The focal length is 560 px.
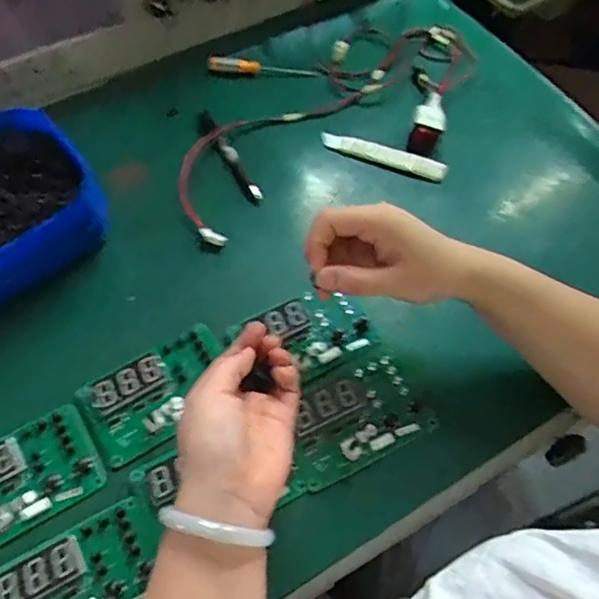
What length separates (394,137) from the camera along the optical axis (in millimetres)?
604

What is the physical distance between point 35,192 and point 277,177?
0.789 ft

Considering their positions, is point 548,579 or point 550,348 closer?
point 548,579

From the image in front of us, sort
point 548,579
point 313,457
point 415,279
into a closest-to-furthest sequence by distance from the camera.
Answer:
point 548,579
point 415,279
point 313,457

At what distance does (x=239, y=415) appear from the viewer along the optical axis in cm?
34.1

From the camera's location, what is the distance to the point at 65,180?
0.51 m

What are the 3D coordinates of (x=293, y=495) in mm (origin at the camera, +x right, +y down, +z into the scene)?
(-5, 154, 436)

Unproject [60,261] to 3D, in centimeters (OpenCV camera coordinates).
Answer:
(-22.9, -3.7, 52.8)

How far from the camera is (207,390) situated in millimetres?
341

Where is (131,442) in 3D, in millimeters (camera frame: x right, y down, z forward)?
(-136, 116, 449)

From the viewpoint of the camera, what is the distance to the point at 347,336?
19.68 inches

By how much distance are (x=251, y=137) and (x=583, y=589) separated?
492 millimetres

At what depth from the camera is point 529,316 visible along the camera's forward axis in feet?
1.37

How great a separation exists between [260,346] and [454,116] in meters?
0.41

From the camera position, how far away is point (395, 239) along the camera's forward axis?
385 mm

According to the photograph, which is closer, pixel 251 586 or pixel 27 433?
pixel 251 586

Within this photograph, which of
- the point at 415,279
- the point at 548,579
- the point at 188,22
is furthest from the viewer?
the point at 188,22

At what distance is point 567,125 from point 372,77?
0.23 meters

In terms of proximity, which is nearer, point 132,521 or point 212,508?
point 212,508

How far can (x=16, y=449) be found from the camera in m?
0.43

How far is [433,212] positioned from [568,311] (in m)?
0.22

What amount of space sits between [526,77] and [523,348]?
36.4cm

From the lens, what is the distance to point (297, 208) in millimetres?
599
